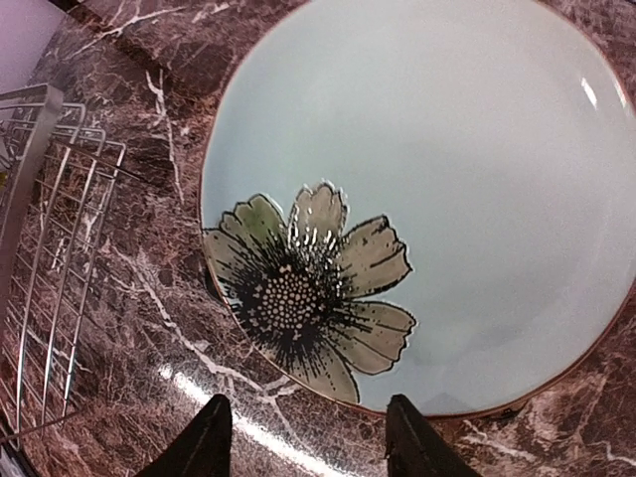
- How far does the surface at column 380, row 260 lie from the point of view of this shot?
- 13.2 centimeters
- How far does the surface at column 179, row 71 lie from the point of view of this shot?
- 27.5 centimeters
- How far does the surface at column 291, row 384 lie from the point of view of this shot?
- 19.2 centimeters
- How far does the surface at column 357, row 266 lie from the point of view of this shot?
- 13.6 centimeters
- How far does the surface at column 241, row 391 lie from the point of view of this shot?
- 20.2 centimeters
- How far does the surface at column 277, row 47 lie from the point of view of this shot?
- 15.3 centimeters
